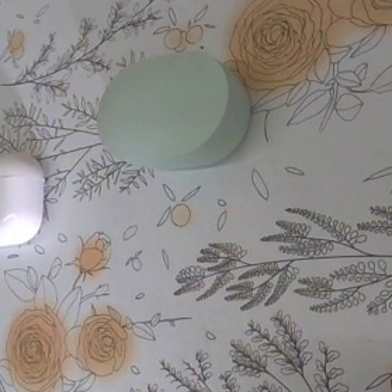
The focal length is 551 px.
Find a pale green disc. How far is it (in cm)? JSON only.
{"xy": [176, 113], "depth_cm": 19.9}
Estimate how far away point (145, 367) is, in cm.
22.1
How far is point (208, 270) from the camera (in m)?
0.210
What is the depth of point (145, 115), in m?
0.207
